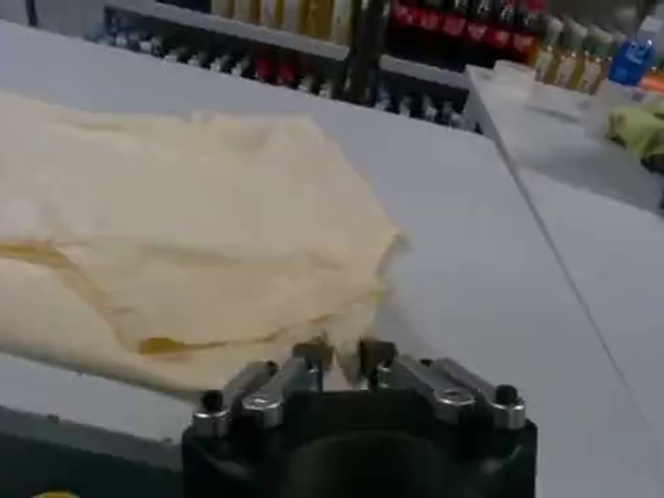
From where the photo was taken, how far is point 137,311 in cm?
27.4

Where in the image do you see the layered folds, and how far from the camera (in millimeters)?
(126, 217), 351 millimeters

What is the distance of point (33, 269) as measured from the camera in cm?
28.8

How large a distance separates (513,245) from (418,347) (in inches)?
7.89

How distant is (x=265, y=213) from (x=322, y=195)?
0.067 m

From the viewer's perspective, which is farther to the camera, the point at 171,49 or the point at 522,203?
the point at 171,49

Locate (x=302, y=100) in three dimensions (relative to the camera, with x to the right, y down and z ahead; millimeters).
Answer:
(-44, -218, 667)

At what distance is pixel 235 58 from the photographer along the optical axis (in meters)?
1.534

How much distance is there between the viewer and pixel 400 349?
0.983 feet

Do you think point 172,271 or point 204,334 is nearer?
point 204,334

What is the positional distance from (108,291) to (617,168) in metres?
0.782

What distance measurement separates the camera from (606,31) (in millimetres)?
1318

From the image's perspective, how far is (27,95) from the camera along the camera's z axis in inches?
19.48

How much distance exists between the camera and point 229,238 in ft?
1.159

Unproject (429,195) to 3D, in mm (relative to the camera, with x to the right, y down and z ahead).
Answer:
(109, -59, 502)

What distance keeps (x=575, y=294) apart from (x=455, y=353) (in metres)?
0.166

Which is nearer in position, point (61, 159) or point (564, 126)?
point (61, 159)

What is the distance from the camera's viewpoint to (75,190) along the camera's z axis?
370 mm
